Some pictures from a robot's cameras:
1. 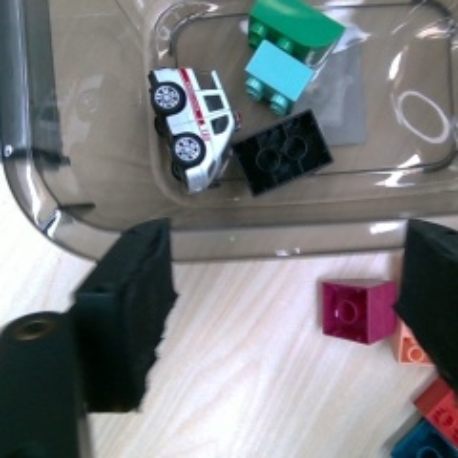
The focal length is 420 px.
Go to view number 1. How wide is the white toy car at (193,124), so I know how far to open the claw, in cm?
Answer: roughly 3.8 cm
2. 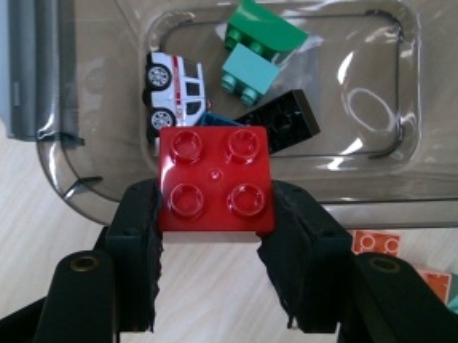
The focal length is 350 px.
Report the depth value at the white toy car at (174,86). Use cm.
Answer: I'd estimate 21.3 cm.
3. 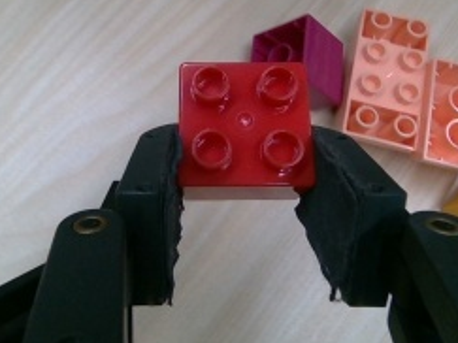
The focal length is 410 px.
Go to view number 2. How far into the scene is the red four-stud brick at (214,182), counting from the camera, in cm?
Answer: It's roughly 10.1 cm from the lens.
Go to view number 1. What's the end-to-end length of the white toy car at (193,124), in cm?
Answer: It's about 5.8 cm long.
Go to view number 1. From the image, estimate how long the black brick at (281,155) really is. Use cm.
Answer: 4.7 cm end to end.
